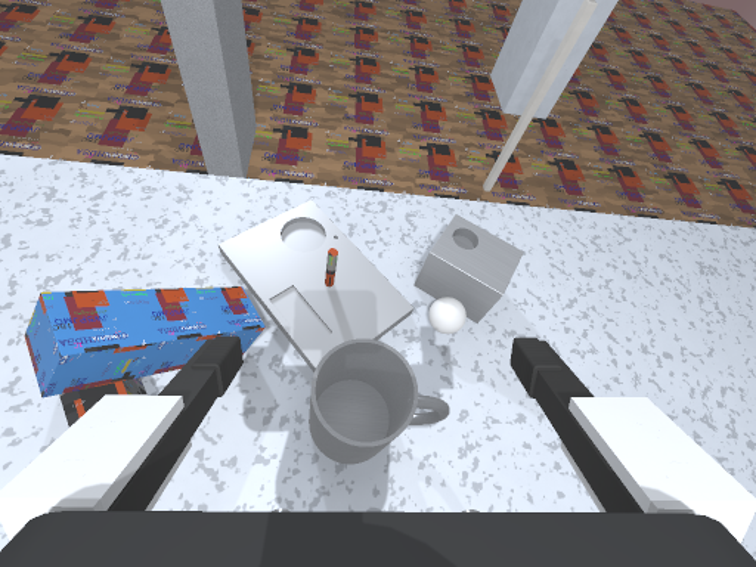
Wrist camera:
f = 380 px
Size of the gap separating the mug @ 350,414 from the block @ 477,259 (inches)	5
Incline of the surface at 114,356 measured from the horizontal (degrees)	89
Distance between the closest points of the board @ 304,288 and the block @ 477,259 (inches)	1
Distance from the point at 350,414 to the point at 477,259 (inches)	8
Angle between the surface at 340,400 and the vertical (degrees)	90
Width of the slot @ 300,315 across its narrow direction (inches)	1
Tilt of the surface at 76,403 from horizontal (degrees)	0
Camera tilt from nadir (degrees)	33
